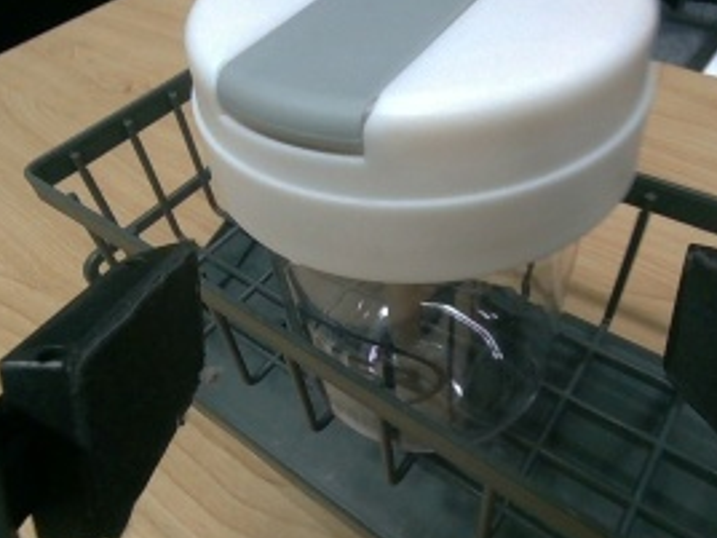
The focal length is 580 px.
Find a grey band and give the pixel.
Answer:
(373, 20)

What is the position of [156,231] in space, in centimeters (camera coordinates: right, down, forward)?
(-10.5, -2.0, 30.5)

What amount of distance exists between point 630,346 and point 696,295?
0.436ft

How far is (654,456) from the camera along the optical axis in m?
0.175

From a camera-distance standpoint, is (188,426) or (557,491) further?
(188,426)

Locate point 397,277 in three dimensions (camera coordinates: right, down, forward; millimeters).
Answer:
(6, 1, 92)

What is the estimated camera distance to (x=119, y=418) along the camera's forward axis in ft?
0.230

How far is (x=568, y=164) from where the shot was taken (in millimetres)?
83

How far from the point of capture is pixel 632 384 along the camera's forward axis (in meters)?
0.198

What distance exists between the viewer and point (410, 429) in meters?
0.114

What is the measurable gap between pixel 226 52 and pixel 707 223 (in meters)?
0.121

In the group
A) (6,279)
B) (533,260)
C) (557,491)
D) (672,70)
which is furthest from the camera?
(672,70)

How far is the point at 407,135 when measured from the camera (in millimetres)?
76

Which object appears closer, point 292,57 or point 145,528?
point 292,57

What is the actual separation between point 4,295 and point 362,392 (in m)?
0.237

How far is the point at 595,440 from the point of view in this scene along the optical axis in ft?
0.609

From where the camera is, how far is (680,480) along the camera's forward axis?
0.176 meters

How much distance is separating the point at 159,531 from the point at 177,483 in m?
0.016

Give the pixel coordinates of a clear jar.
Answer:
[440, 357]
